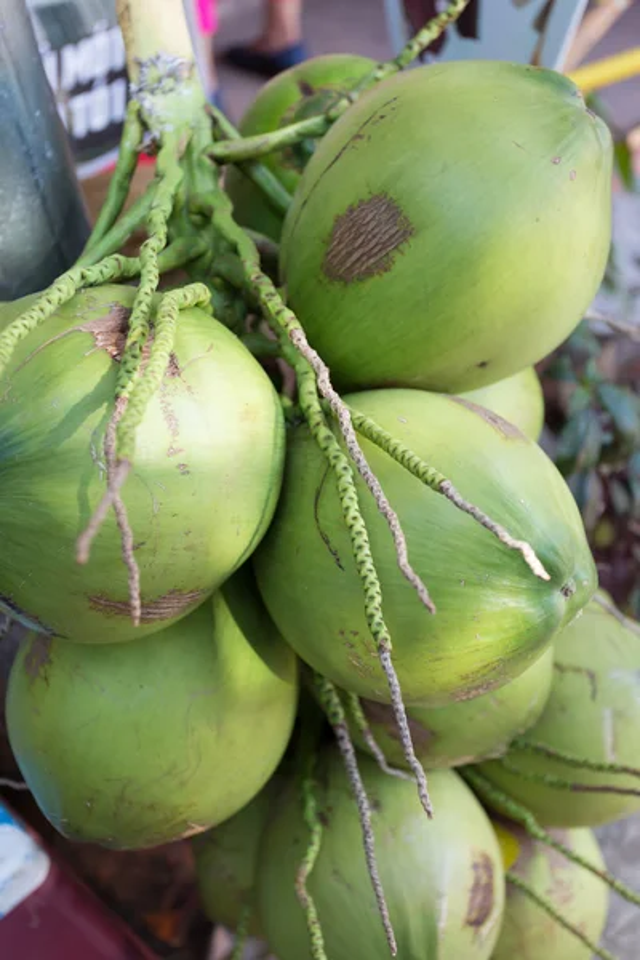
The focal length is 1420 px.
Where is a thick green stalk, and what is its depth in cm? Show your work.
Position in the image: (338, 463)
Opposite edges: (223, 194), (429, 813)
Size in the image = √((429 − 223)² + (813 − 194)²) = 652 px
Physical size ≈ 34.8 cm
Distance = focal length × physical size / size in the image = 1420 × 34.8 / 652 = 75.8 cm
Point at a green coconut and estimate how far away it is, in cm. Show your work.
Position in the image: (437, 551)
Opposite edges: (261, 586), (581, 525)
Size in the image = √((581 − 261)² + (586 − 525)²) = 326 px
Physical size ≈ 17.5 cm
Distance = focal length × physical size / size in the image = 1420 × 17.5 / 326 = 76.2 cm
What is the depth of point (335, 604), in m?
0.758
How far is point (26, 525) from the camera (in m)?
0.721
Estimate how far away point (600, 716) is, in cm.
98.6
